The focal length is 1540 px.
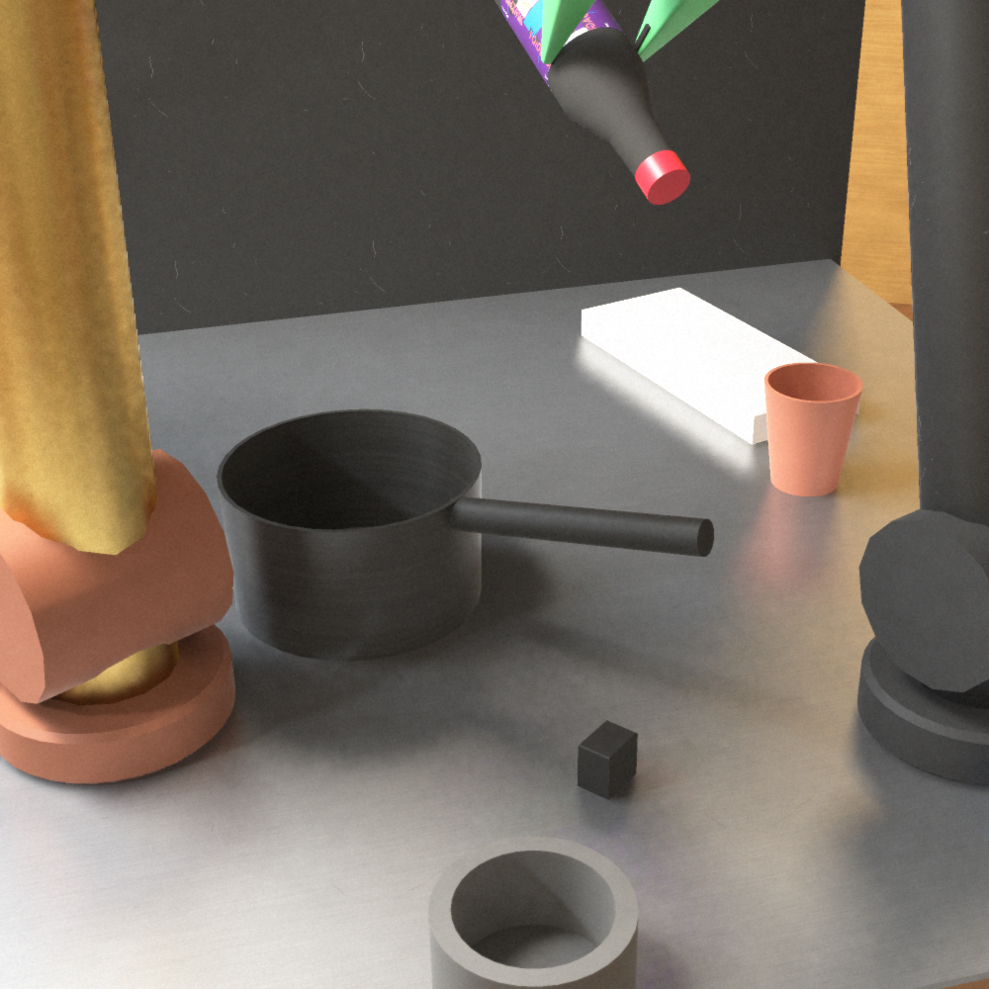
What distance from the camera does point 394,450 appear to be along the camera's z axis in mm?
1076

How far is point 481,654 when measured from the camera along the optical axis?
3.189 feet

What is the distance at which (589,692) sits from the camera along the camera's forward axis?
3.065ft

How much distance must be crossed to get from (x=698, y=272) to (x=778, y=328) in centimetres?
15.7

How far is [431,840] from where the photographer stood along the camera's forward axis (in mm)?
821

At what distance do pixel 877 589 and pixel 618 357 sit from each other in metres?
0.547

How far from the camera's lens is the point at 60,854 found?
0.816 m

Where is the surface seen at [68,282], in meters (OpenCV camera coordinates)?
(-0.208, -0.104, 0.754)

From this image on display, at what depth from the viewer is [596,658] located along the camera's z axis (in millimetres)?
966

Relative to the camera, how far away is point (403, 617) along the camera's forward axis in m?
0.960

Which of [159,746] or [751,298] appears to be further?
[751,298]

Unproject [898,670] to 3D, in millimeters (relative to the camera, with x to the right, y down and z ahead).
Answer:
(233, 101, 889)

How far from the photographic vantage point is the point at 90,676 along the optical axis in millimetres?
858

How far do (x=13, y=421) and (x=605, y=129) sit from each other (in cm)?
42.1

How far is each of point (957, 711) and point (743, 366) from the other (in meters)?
0.492

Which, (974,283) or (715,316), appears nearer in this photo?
(974,283)

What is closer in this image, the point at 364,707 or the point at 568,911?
the point at 568,911

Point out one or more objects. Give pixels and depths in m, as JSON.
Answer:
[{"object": "bottle", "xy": [604, 92], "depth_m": 0.979}, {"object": "box", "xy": [694, 354], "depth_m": 1.311}]
